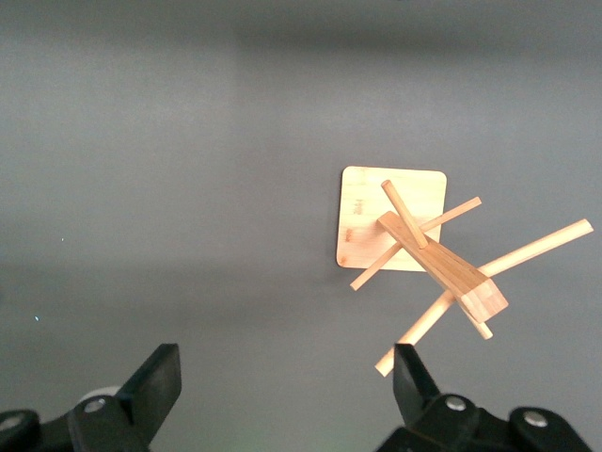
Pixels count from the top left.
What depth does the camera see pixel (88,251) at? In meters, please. approx. 0.602 m
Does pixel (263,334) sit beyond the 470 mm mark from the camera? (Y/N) Y
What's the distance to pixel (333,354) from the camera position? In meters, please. approx. 0.628 m
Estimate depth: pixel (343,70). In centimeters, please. approx. 54.9 cm
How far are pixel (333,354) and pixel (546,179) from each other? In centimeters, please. approx. 45.0 cm
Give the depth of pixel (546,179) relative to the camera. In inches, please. approx. 22.6 in
